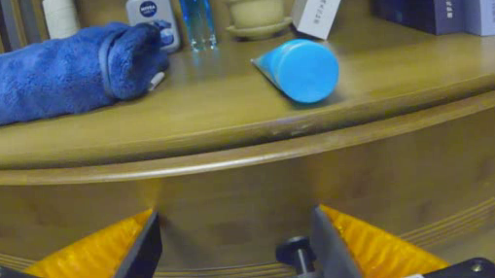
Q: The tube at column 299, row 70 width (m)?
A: Something like 0.034 m.
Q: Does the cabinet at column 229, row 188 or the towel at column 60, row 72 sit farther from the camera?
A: The farther one is the towel.
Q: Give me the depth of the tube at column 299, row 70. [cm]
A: The camera is 15.1 cm from the tube at column 299, row 70.
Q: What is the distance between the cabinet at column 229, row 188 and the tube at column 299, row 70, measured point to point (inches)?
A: Just about 2.8 in.
